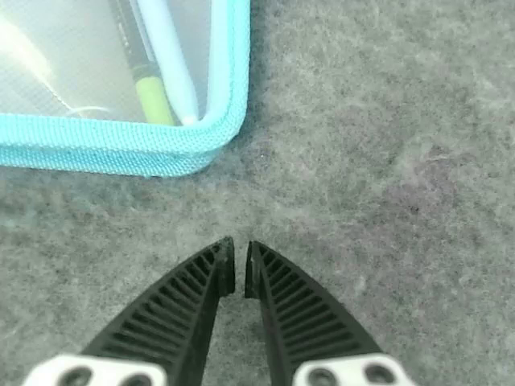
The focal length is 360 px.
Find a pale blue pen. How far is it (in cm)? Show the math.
Pixel: (170, 67)
Endpoints: (157, 64), (183, 56)
Apparent size = √((183 - 157)² + (64 - 56)²) = 27 px
Actual size ≈ 1.1 cm
Depth = focal length × actual size / apparent size = 360 × 1.1 / 27 = 14.7 cm
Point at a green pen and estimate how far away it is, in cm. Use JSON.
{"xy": [154, 100], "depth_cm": 15.1}
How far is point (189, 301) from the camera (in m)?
0.100
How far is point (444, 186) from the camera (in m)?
0.158
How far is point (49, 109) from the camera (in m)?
0.146
